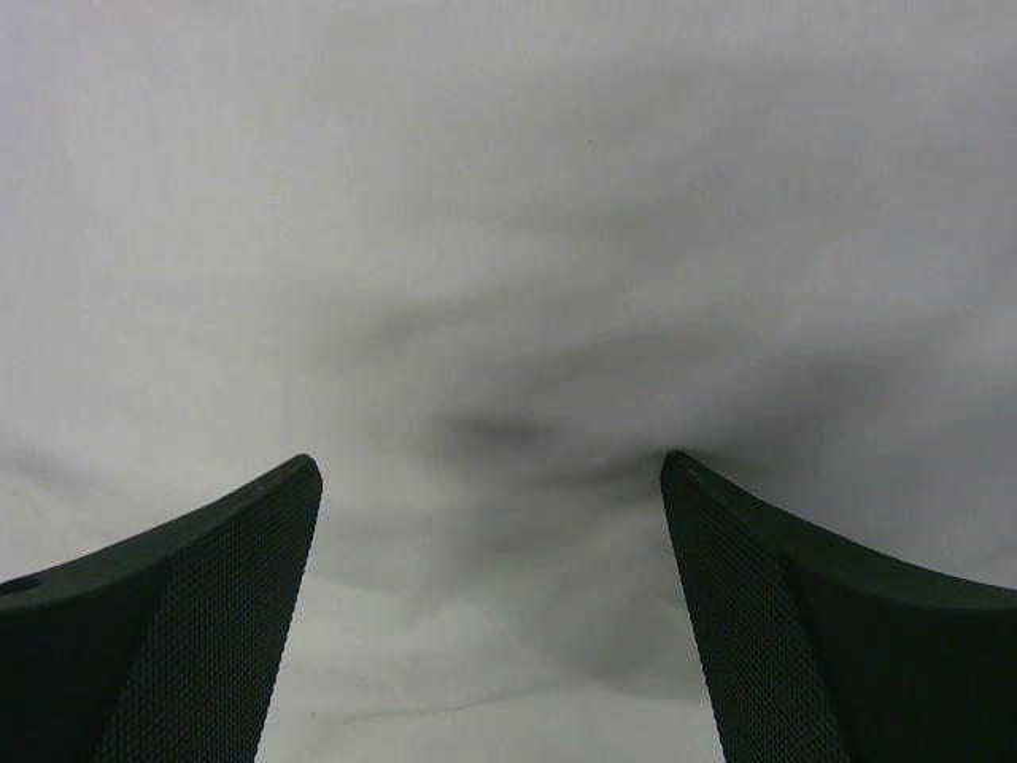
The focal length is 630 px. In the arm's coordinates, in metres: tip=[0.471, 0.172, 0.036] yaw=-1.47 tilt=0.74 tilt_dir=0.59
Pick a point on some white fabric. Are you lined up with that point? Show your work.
White fabric: pixel (485, 253)
Spot straight below the gripper: (517, 444)
Error right in the image ≈ -0.007 m
Error up in the image ≈ 0.049 m
Image right, in the arm's axes = (cos(yaw), sin(yaw)) = (cos(-1.47), sin(-1.47)) = (0.101, -0.995)
Image up, in the arm's axes = (-sin(yaw), cos(yaw)) = (0.995, 0.101)
Move = error right × image right + error up × image up = -0.007 × (0.101, -0.995) + 0.049 × (0.995, 0.101) = (0.048, 0.012) m
New position = tip + move = (0.471, 0.172) + (0.048, 0.012) = (0.519, 0.184) m
Distance to move = √(0.048² + 0.012²) = 0.049 m
Lined up (within 0.02 m)? 0.049 ≥ 0.02, so no
